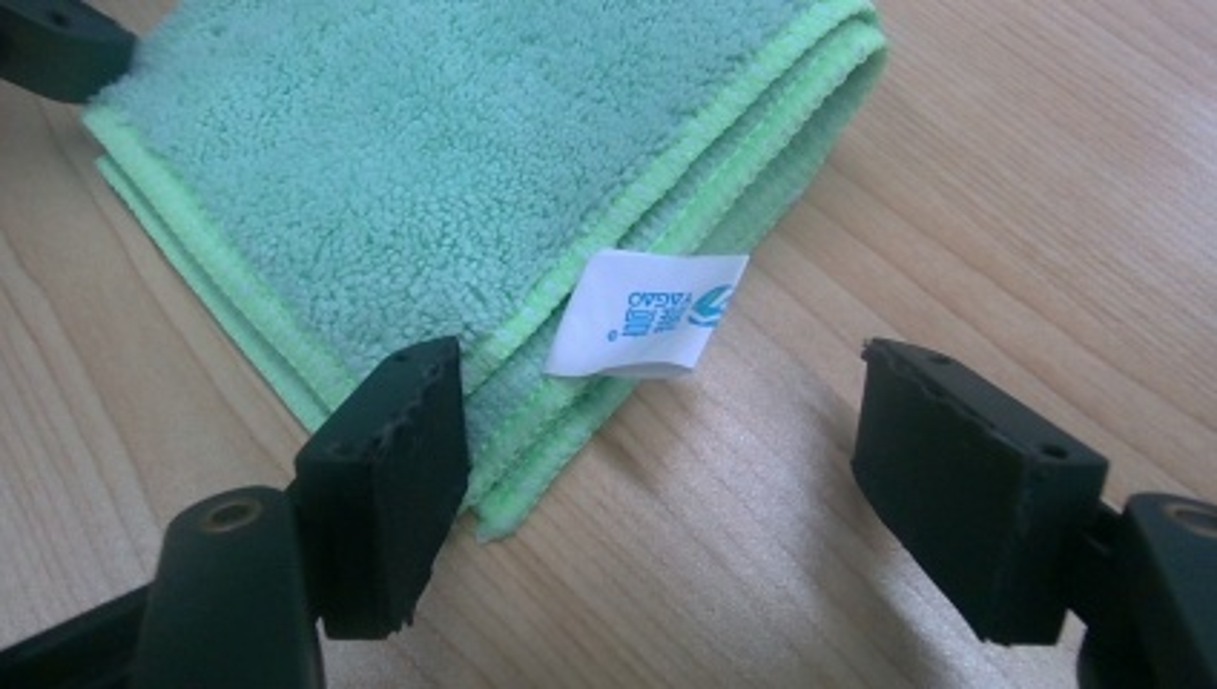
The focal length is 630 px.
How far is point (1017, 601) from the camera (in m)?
0.066
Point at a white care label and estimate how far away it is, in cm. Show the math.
Pixel: (647, 300)
Endpoints: (644, 378), (649, 252)
Span in pixels = sqrt((649 - 644)**2 + (378 - 252)**2) = 126 px
True span ~ 1.7 cm
Distance from the camera = focal length * true span / span in pixels = 630 * 1.7 / 126 = 8.5 cm
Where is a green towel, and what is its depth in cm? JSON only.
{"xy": [383, 159], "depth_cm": 10.3}
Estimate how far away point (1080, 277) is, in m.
0.119
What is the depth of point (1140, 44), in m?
0.143
